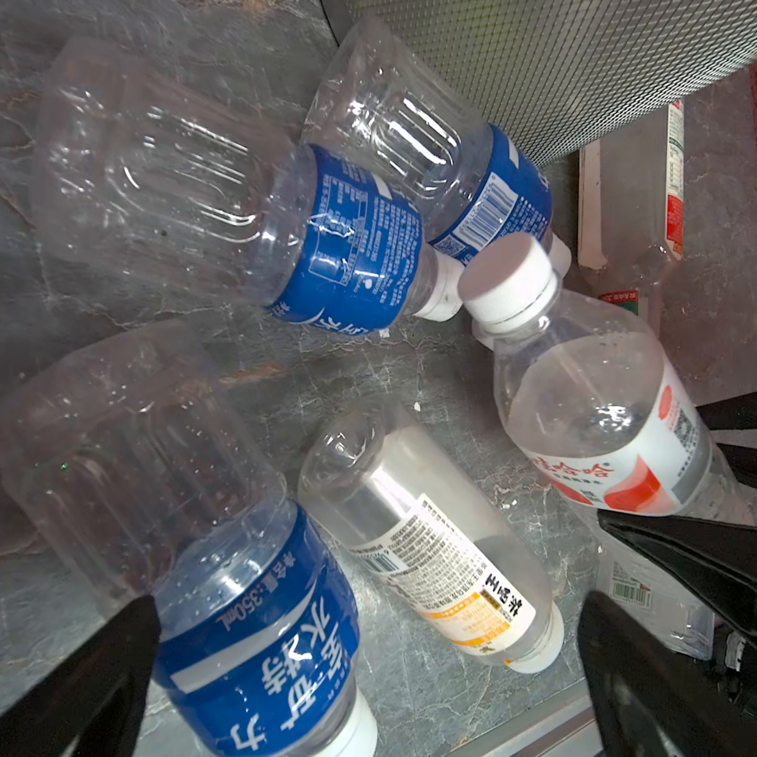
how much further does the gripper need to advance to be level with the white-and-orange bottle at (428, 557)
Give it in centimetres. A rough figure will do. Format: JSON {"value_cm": 6}
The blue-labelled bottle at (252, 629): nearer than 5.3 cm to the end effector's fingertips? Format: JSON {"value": true}
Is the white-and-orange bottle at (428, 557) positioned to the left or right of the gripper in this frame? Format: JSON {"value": "right"}
